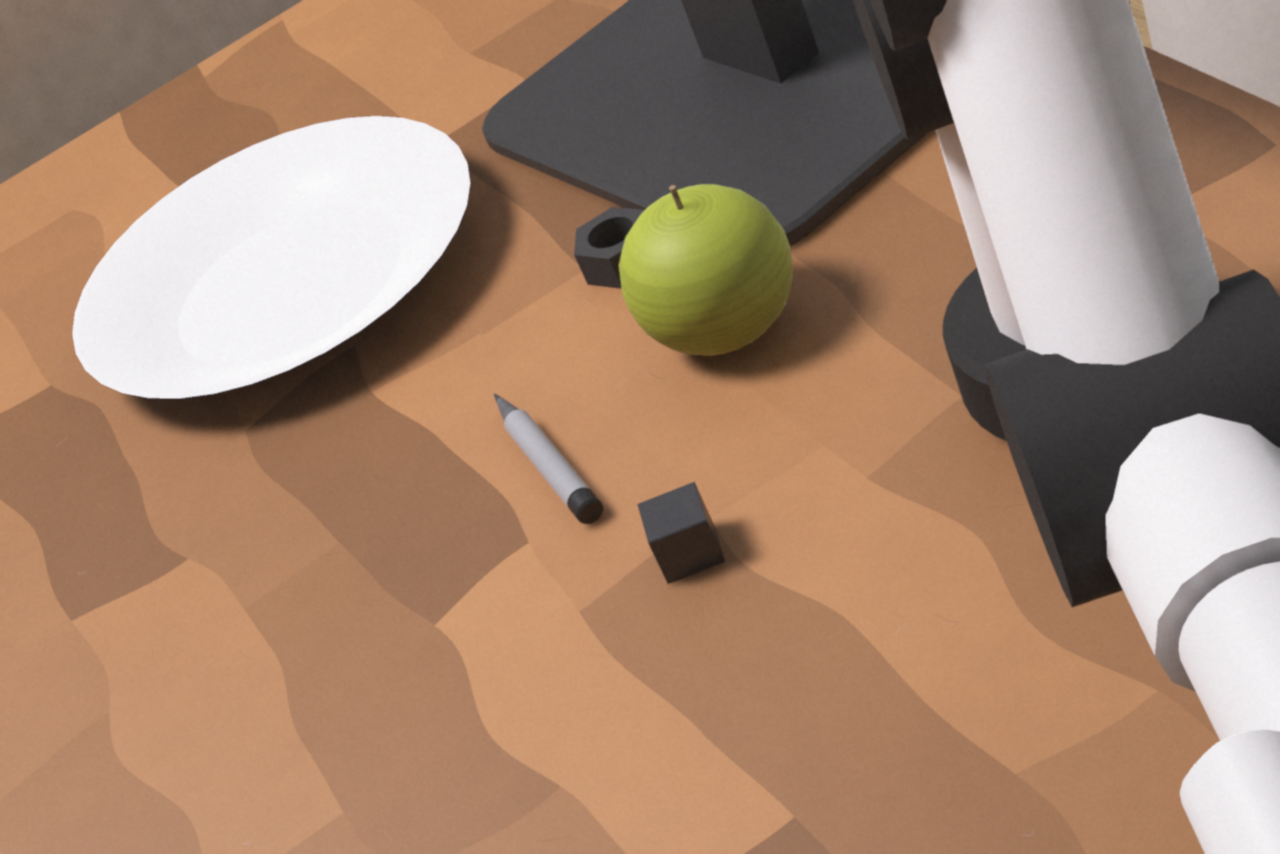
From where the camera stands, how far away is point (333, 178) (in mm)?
1042

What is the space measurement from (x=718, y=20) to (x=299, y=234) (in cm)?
22.4

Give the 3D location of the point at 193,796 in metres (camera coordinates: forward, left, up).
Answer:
(0.774, 0.160, -0.132)

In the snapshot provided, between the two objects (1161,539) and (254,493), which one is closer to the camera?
(1161,539)

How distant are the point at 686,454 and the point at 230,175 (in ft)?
1.141

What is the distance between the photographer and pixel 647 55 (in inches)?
40.44

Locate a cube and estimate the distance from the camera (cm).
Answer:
(681,533), 75.8 cm

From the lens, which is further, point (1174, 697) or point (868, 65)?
point (868, 65)

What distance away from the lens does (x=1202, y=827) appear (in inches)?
17.62

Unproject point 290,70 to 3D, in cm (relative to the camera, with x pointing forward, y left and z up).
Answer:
(116.3, 18.8, 19.2)

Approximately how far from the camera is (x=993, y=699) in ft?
2.241

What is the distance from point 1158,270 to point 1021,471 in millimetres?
70

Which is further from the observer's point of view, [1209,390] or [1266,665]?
[1209,390]

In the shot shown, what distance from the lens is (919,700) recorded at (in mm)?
693

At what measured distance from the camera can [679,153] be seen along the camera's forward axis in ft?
3.135

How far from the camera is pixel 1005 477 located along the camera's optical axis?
75.4cm

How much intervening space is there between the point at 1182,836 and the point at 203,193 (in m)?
0.613

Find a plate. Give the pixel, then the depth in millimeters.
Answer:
[271,257], 1020 millimeters

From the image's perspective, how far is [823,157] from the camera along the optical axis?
3.005ft
